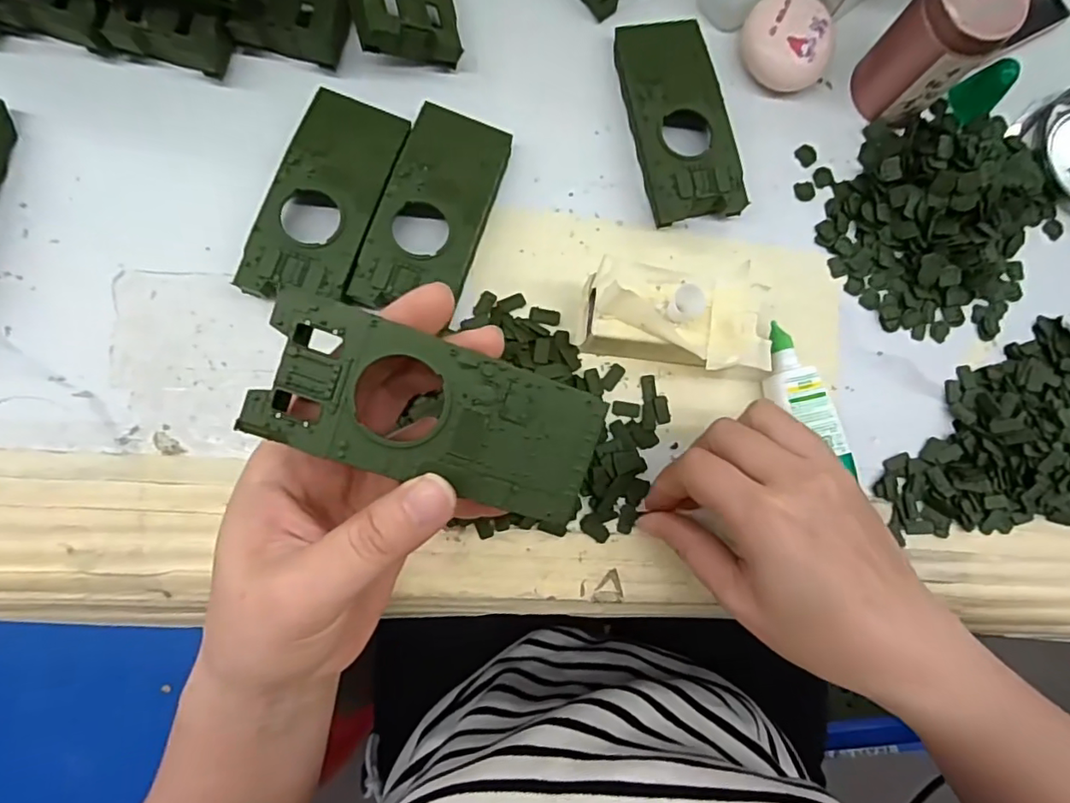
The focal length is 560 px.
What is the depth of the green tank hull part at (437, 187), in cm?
26.7
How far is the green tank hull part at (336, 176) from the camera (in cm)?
26.1
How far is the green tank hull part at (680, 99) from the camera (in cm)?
28.7
